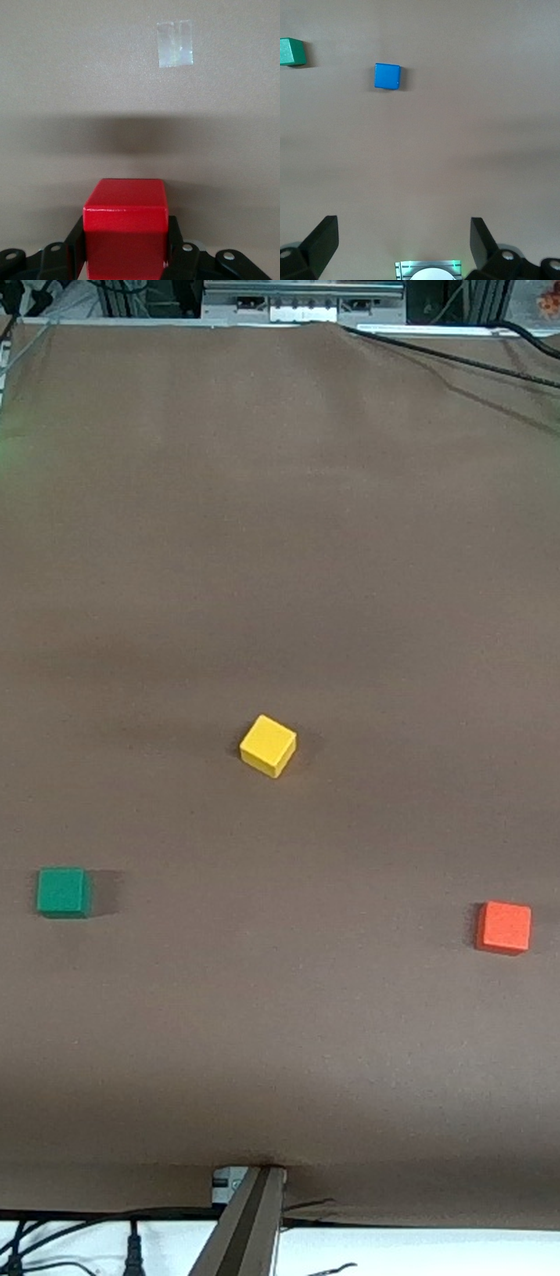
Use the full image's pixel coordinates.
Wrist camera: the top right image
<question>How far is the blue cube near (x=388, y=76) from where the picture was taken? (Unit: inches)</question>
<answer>Estimated at 18.2 inches.</answer>
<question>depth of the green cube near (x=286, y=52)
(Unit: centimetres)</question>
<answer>About 45.1 centimetres from the camera.</answer>
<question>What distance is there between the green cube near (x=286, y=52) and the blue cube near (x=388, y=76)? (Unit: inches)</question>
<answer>I'd say 8.3 inches.</answer>
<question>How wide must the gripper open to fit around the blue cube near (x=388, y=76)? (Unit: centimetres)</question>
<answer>Approximately 5.3 centimetres.</answer>
